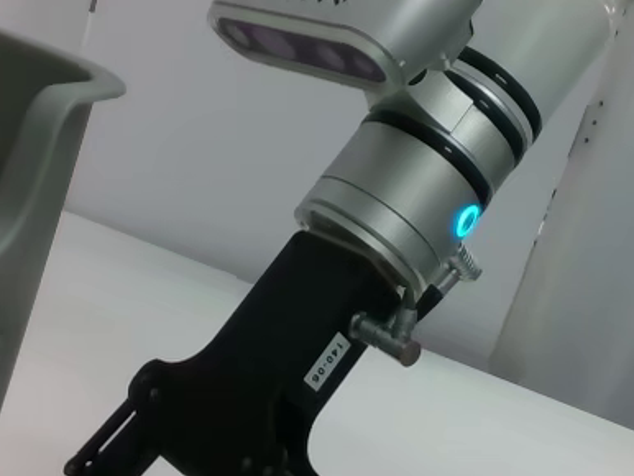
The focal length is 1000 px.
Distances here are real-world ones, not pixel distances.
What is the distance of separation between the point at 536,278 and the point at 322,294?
0.506m

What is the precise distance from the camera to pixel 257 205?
84.5 cm

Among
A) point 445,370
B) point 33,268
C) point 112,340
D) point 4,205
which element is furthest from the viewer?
point 445,370

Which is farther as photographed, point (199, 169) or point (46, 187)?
point (199, 169)

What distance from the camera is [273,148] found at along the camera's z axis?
0.832 m

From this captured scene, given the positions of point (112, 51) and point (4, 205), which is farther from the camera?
point (112, 51)

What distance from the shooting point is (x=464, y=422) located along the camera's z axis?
674 millimetres

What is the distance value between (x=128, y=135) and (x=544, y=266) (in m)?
0.365

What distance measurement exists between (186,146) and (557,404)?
36.8cm

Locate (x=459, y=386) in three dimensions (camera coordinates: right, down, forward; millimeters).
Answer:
(105, 111, 741)

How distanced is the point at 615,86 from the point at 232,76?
30.5 centimetres

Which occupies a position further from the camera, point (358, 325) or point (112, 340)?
point (112, 340)

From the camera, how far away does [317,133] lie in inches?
32.35

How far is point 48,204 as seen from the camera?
282 millimetres

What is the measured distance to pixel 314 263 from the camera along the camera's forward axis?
0.353m

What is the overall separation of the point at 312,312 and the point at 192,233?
529mm

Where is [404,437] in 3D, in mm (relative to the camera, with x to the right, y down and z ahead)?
(55, 124, 619)

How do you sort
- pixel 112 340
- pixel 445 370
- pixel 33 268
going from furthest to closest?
pixel 445 370 → pixel 112 340 → pixel 33 268

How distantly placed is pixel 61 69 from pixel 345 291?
4.69 inches

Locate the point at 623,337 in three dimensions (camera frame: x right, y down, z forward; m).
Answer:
(0.280, 0.091, 0.914)

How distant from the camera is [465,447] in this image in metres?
0.634

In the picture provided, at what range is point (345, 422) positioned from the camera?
2.016 feet

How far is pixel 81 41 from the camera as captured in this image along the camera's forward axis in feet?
2.757
